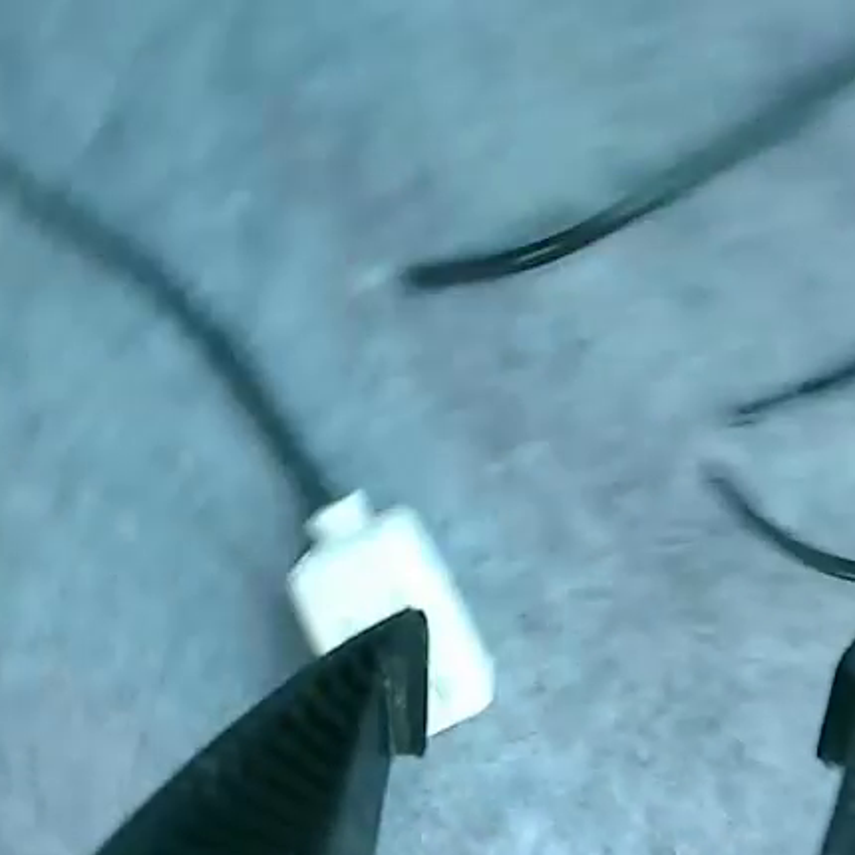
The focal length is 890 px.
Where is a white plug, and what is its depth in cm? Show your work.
Position in the image: (372, 565)
Endpoints: (317, 653), (454, 584)
Apparent size = sqrt((454 - 317)^2 + (653 - 584)^2) = 153 px
Actual size ≈ 3.4 cm
Depth = focal length * actual size / apparent size = 890 * 3.4 / 153 = 19.8 cm
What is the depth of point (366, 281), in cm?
19.1
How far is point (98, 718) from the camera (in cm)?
21.7
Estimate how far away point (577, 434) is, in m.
0.20
